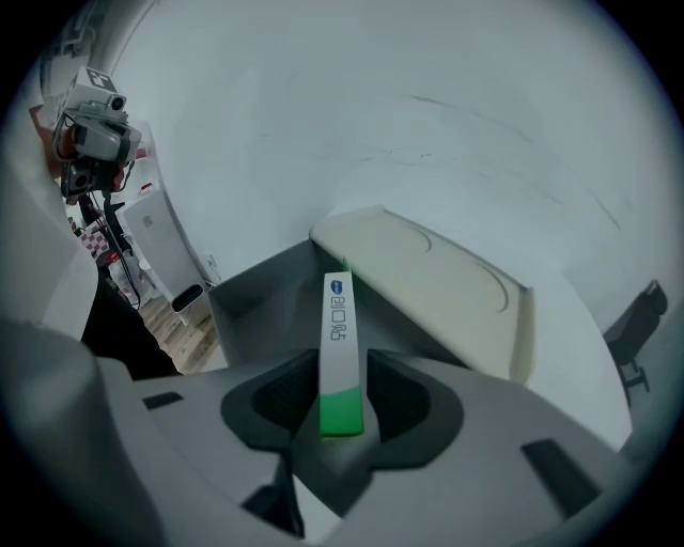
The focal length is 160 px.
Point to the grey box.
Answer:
[257, 294]

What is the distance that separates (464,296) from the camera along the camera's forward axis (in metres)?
0.123

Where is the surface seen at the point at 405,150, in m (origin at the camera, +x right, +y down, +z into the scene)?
(0.145, -0.279, 0.306)

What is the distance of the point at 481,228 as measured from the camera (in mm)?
351

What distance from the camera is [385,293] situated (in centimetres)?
12.5

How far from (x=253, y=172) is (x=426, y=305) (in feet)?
1.965

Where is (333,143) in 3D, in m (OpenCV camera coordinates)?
(-0.021, -0.318, 0.341)

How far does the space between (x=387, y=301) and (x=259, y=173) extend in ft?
1.828

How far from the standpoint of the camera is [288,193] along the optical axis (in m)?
0.464

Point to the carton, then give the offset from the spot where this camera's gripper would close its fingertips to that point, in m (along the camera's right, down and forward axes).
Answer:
(340,342), offset (0.006, -0.007, -0.008)

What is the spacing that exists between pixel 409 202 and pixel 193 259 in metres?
1.412

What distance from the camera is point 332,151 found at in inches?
13.92

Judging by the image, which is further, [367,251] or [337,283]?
[367,251]

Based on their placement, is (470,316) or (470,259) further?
(470,259)

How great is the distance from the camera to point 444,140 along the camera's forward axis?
26.5cm

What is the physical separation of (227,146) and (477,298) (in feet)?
2.441

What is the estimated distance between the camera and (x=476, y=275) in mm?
145

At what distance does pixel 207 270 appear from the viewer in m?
1.001

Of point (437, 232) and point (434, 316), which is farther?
point (437, 232)
